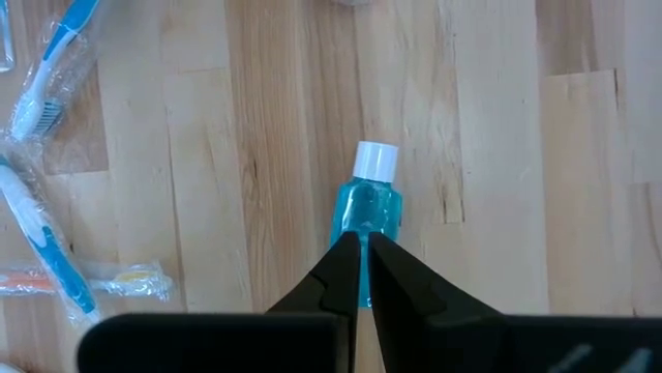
Question: Give the depth of pixel (127, 144) relative to the camera. In millimetres, please. Tell me briefly.
Answer: Roughly 213 millimeters.

Question: How far back is pixel (82, 130) relative to pixel (574, 173), as seen by the camera? In millimetres, please. Tell me briefly.
Answer: Roughly 31 millimeters farther from the camera.

Question: distance camera pixel (536, 26)
In millimetres, please. Tell me briefly.
Answer: Somewhere near 182 millimeters.

Question: Tell me the distance from the camera to pixel (386, 176). In millimetres, please. Tell me briefly.
Answer: It's about 178 millimeters away.

